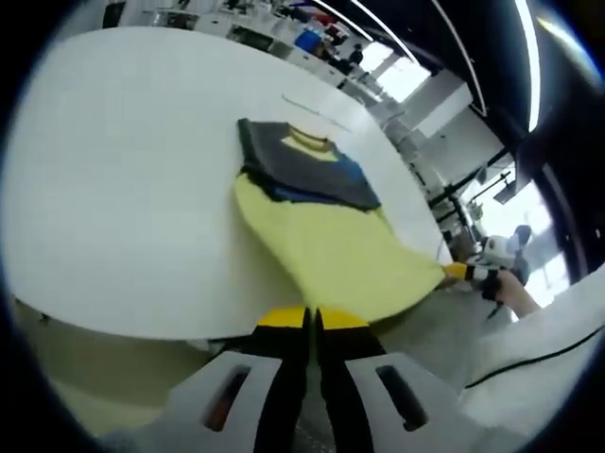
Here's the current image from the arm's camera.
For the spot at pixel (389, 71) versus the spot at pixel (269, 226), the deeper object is the spot at pixel (389, 71).
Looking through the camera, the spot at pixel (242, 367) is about 0.056 m away.
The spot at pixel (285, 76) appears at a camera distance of 0.656 m.
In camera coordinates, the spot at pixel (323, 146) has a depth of 0.426 m.
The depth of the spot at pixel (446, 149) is 4.052 m.
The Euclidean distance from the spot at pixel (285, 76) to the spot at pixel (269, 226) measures 0.728 m.
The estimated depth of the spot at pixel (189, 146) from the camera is 0.243 m.
